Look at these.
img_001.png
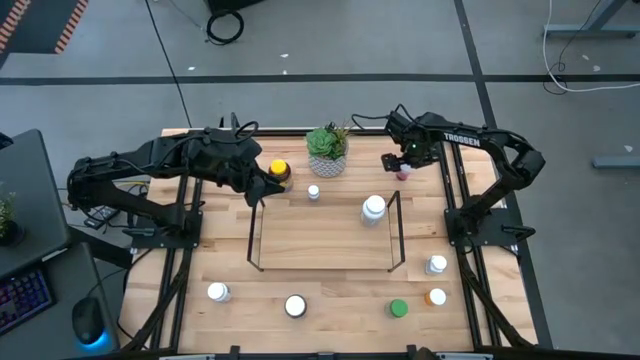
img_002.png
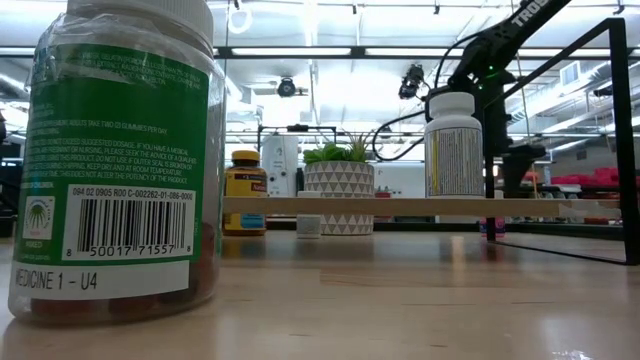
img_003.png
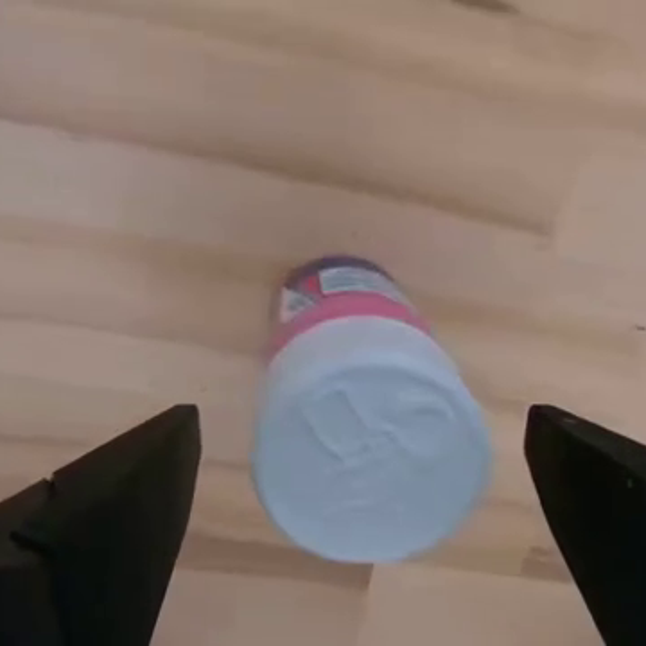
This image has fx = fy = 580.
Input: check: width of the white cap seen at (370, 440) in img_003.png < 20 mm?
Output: no
